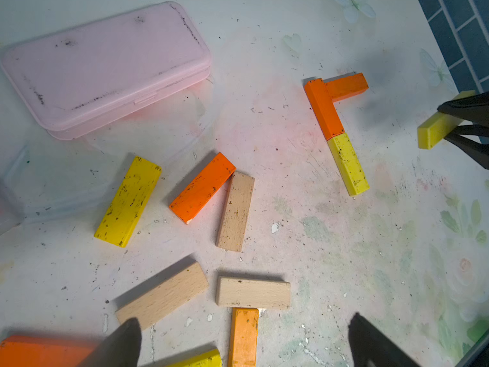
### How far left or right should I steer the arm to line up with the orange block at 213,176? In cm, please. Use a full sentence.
The sideways correction needed to align the end effector with the orange block at 213,176 is 3.7 centimetres to the left.

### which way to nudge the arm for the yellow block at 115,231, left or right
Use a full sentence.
To center on the yellow block at 115,231, the arm must translate left.

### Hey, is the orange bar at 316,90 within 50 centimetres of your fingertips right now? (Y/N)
Y

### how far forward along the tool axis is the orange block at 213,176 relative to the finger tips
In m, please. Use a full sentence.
Depth-wise, along the approach, the orange block at 213,176 lies in front of the fingers by 0.179 metres.

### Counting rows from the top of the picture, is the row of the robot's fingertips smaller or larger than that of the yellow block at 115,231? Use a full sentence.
The row number is larger for the robot's fingertips.

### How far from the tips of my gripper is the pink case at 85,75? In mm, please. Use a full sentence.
From the fingertips, the distance to the pink case at 85,75 comes to 262 millimetres.

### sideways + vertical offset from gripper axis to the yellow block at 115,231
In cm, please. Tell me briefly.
Shift 13.1 centimetres to the left and 3.9 centimetres down.

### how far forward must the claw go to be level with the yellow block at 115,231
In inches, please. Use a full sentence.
The approach-axis offset between the TCP and the yellow block at 115,231 is 4.7 inches.

